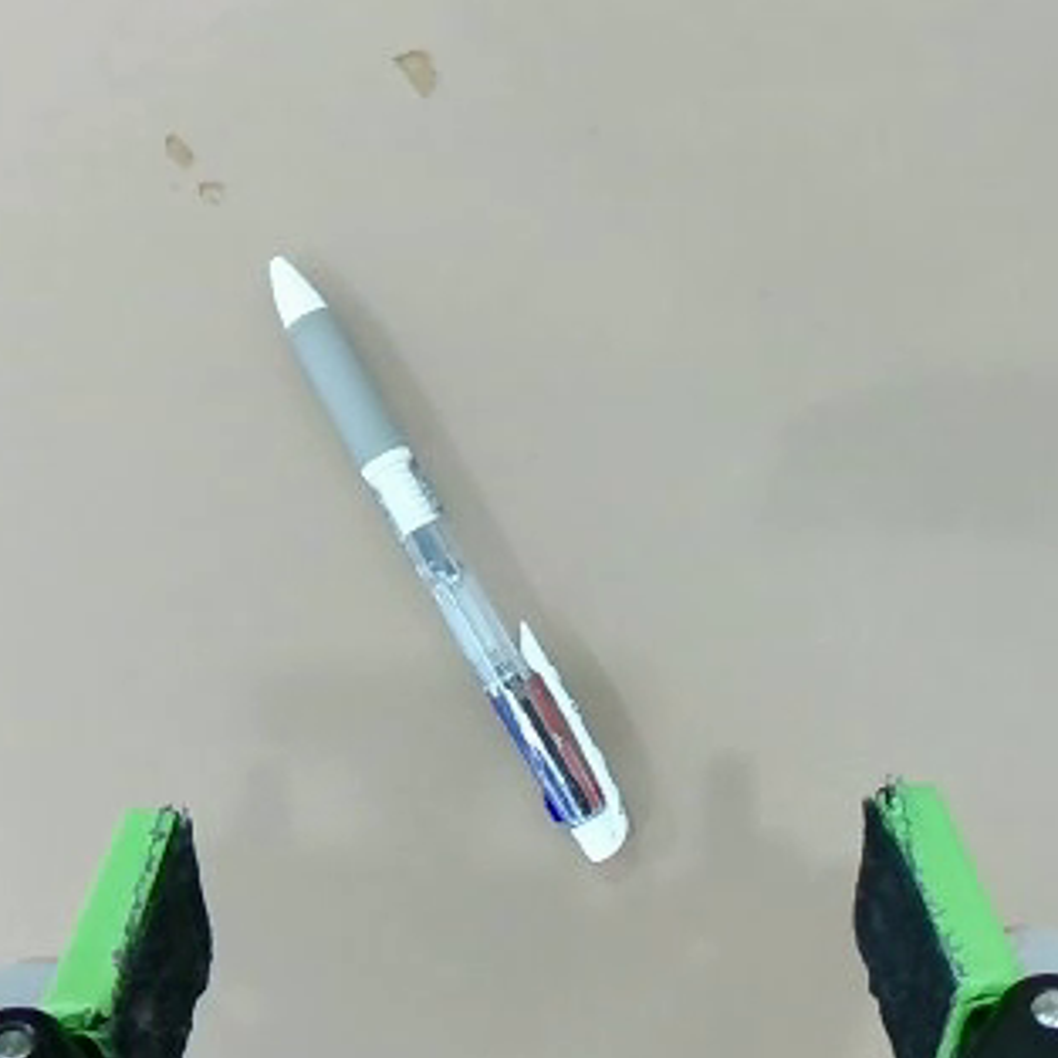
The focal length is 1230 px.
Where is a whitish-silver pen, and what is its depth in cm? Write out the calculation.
Location: (441, 572)
Edge pixels: (283, 258), (613, 851)
Size in the image = sqrt((613 - 283)**2 + (851 - 258)**2) = 679 px
True size ~ 13.9 cm
Distance = focal length * true size / size in the image = 1230 * 13.9 / 679 = 25.2 cm
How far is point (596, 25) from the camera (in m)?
0.257
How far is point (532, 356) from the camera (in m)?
0.251
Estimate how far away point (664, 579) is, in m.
0.242
